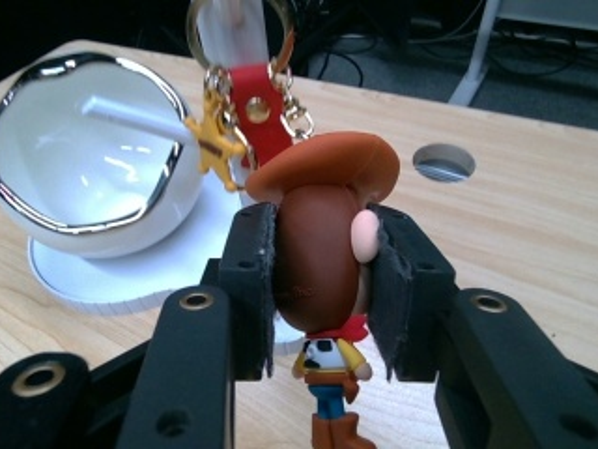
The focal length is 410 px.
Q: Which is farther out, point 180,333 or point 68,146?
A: point 68,146
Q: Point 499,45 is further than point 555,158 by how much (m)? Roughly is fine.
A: about 1.42 m
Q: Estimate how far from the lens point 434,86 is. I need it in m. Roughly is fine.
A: about 1.59 m
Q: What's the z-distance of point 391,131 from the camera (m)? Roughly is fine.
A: about 0.38 m
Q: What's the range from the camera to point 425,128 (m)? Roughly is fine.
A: about 0.38 m
